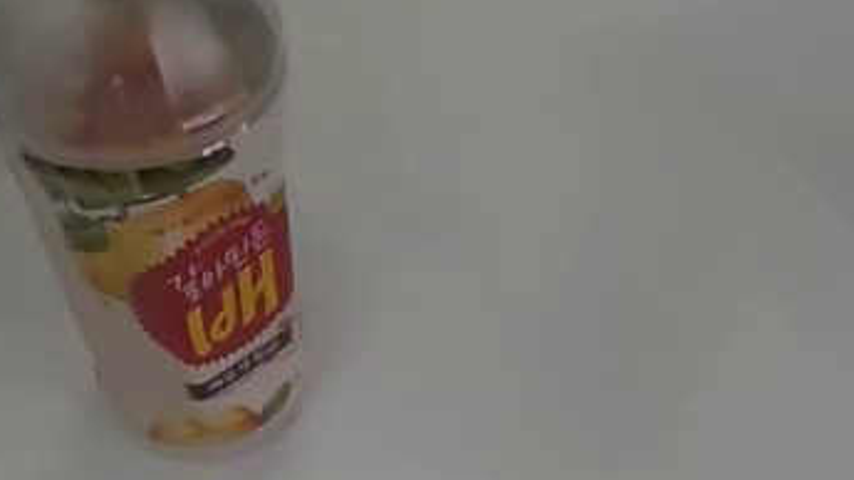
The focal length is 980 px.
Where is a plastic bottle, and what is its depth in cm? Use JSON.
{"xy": [134, 77], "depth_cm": 18.7}
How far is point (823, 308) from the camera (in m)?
0.361
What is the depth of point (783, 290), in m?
0.364
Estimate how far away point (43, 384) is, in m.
0.329
